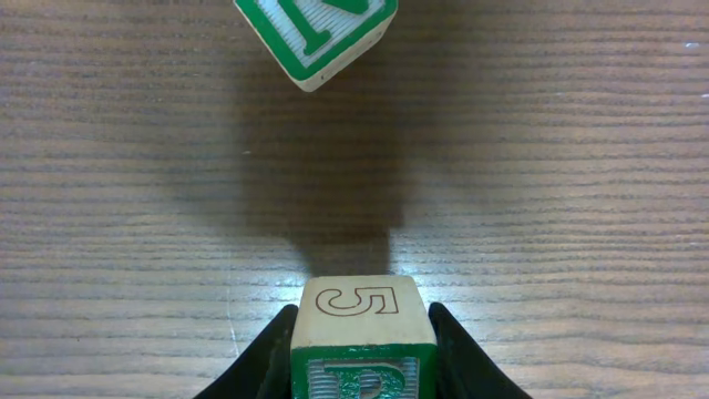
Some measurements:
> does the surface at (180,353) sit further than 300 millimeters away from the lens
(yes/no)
No.
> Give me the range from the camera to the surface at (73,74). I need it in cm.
10.5 centimeters.
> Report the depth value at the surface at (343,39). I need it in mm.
80 millimeters.
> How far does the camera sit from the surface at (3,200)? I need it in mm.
111 millimeters.
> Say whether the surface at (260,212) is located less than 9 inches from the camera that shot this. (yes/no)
Yes.
